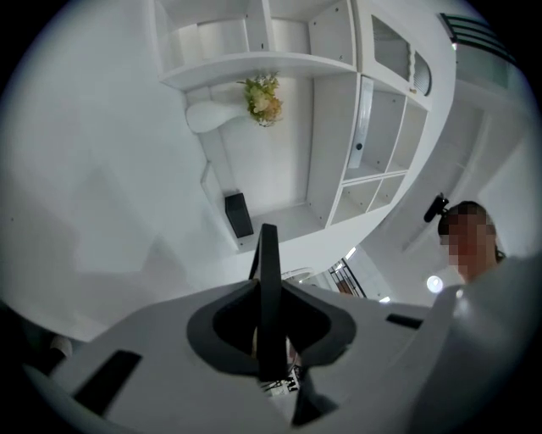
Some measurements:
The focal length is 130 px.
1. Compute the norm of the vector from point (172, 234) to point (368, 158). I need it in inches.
About 35.0 inches, straight-line.
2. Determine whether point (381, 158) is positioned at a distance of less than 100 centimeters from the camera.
Yes
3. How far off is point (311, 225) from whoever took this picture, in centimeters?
It's 71.4 centimeters away.
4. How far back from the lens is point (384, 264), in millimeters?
Estimated at 3543 millimeters.
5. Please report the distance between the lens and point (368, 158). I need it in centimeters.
57.7 centimeters from the camera.
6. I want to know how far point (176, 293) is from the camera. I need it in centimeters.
14.9 centimeters from the camera.
